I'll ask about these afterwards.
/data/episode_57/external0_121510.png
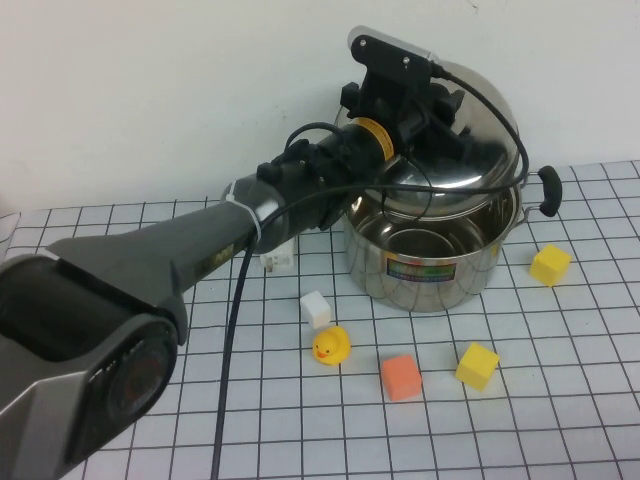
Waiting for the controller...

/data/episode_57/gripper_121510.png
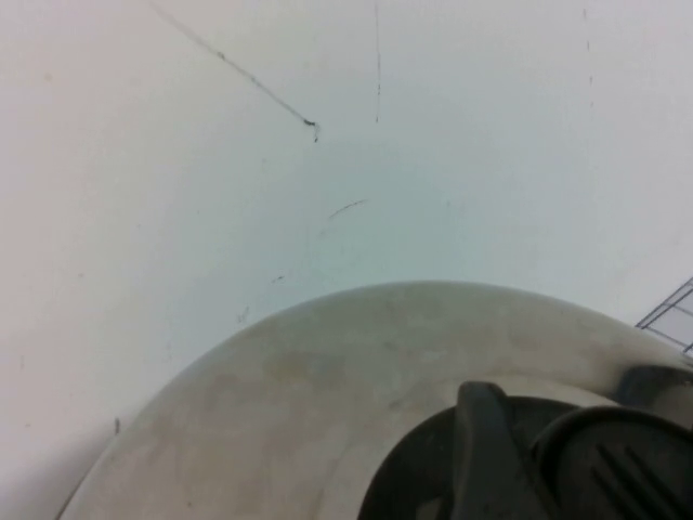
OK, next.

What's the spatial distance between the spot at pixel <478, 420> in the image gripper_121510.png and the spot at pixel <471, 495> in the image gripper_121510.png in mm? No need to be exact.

Approximately 20 millimetres

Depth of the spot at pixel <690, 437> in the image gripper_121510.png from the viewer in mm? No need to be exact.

Approximately 113 millimetres

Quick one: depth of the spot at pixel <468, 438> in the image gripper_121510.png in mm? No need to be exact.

Approximately 91 millimetres

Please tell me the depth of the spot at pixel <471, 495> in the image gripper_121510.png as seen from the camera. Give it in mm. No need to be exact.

Approximately 77 millimetres

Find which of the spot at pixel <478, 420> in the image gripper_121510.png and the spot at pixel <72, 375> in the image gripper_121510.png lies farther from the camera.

The spot at pixel <72, 375> in the image gripper_121510.png

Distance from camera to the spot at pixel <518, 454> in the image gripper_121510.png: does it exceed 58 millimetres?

Yes

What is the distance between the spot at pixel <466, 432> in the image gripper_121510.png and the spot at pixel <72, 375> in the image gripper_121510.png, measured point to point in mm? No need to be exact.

Approximately 189 millimetres

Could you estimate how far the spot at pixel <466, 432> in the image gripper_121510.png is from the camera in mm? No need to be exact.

Approximately 95 millimetres

